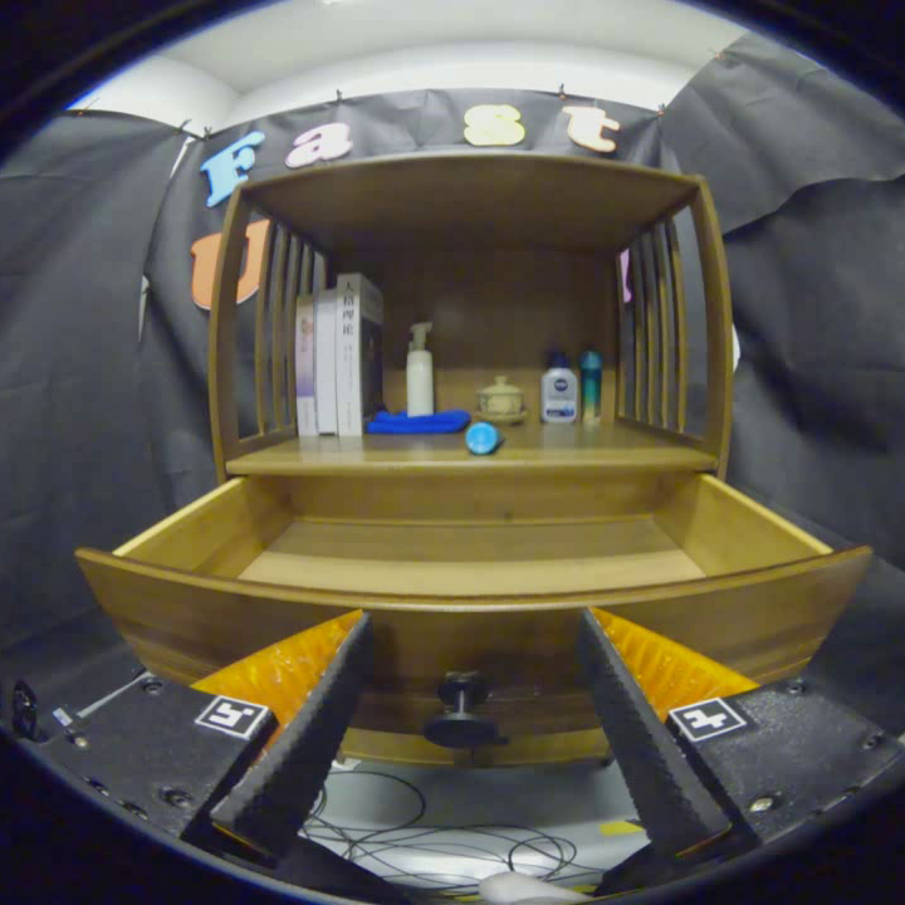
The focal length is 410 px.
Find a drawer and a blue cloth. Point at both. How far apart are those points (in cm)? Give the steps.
Drawer: pixel (470, 554), depth ≈ 42.9 cm
Blue cloth: pixel (443, 422), depth ≈ 59.9 cm
Offset in the image plane ≈ 18.7 cm
Depth offset = 59.9 − 42.9 = 17.0 cm
Straight-line distance = √(offset in the image plane² + depth offset²) = √(18.7² + 17.0²) = 25.3 cm
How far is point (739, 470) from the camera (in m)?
0.921
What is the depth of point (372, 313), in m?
0.612
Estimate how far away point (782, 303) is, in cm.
67.4
